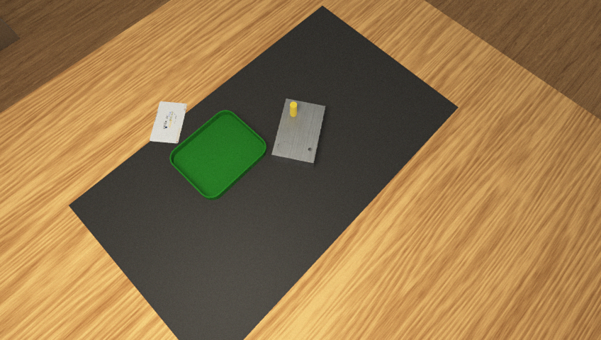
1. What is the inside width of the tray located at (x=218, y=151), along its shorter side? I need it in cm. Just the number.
11.8
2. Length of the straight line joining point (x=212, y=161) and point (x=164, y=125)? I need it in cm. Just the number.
12.4
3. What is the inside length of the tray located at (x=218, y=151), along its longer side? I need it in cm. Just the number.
14.2
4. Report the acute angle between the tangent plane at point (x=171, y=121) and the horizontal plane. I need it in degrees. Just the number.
0
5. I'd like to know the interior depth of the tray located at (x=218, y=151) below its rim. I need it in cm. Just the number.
1.4
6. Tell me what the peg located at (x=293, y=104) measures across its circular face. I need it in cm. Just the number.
1.3
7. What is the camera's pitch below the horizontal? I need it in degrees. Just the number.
70
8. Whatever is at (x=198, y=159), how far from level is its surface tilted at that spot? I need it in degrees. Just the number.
0
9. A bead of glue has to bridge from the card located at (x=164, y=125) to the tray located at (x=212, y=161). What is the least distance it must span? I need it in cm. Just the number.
1.4
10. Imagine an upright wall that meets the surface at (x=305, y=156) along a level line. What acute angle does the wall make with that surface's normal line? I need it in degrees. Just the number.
1
